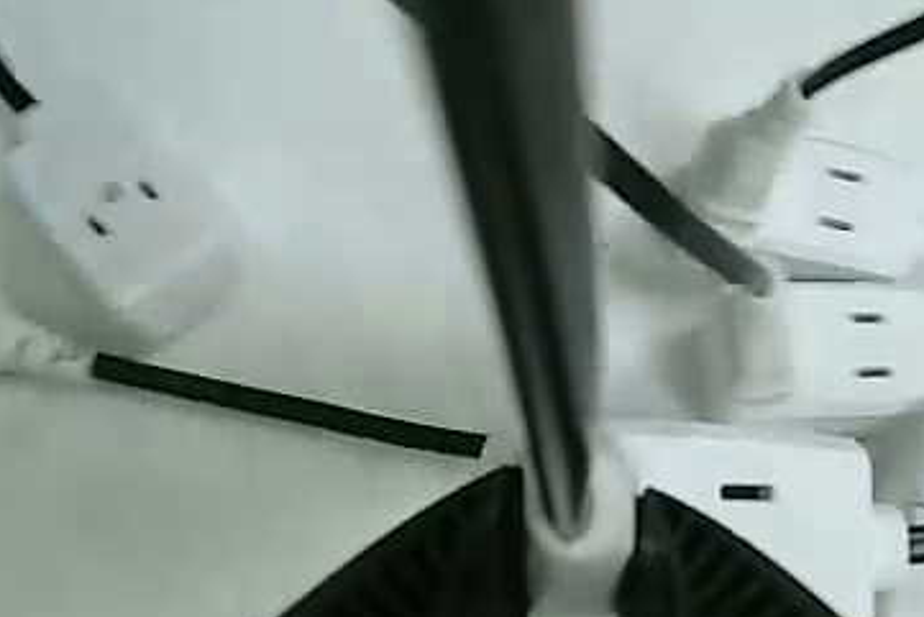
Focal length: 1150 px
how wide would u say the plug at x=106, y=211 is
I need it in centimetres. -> about 5 centimetres
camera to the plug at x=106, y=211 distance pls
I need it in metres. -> about 0.23 metres
